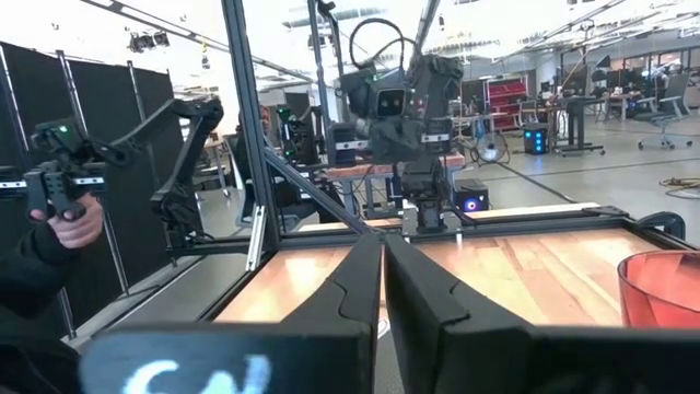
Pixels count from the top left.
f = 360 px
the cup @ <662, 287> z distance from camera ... 0.8 feet
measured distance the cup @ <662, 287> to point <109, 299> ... 9.0 feet
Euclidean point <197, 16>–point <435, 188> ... 11.7 feet
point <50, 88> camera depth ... 5.5 feet
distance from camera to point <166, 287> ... 8.3 feet
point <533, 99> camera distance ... 13.5 feet
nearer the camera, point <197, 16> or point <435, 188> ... point <435, 188>
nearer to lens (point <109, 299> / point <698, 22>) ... point <109, 299>
